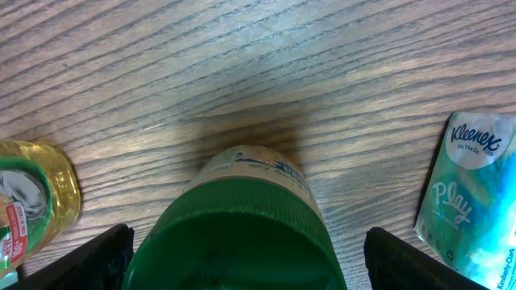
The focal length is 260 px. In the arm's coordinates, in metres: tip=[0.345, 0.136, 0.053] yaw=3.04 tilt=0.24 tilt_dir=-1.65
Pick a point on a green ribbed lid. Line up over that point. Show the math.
Green ribbed lid: at (241, 234)
Where the gripper would land: (255, 239)
Error right in the picture ≈ -0.004 m
Error up in the picture ≈ 0.016 m
Picture right, in the arm's axes = (cos(yaw), sin(yaw)) = (cos(3.04), sin(3.04)) = (-0.995, 0.101)
Picture up, in the arm's axes = (-sin(yaw), cos(yaw)) = (-0.101, -0.995)
Move = error right * picture right + error up * picture up = -0.004 * (-0.995, 0.101) + 0.016 * (-0.101, -0.995) = (0.002, -0.016) m
Goal = tip + move = (0.345, 0.136) + (0.002, -0.016) = (0.347, 0.120) m
Length of the move = sqrt(0.002^2 + (-0.016)^2) = 0.016 m
Lined up to begin with (within 0.02 m)? 0.016 < 0.02, so yes
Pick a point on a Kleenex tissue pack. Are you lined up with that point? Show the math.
Kleenex tissue pack: at (463, 197)
Where the gripper would land: (255, 239)
Error right in the picture ≈ 0.096 m
Error up in the picture ≈ 0.005 m
Picture right, in the arm's axes = (cos(yaw), sin(yaw)) = (cos(3.04), sin(3.04)) = (-0.995, 0.101)
Picture up, in the arm's axes = (-sin(yaw), cos(yaw)) = (-0.101, -0.995)
Move = error right * picture right + error up * picture up = 0.096 * (-0.995, 0.101) + 0.005 * (-0.101, -0.995) = (-0.096, 0.005) m
Goal = tip + move = (0.345, 0.136) + (-0.096, 0.005) = (0.249, 0.141) m
Length of the move = sqrt((-0.096)^2 + 0.005^2) = 0.096 m
Lined up (within 0.02 m)? 0.096 >= 0.02, so no
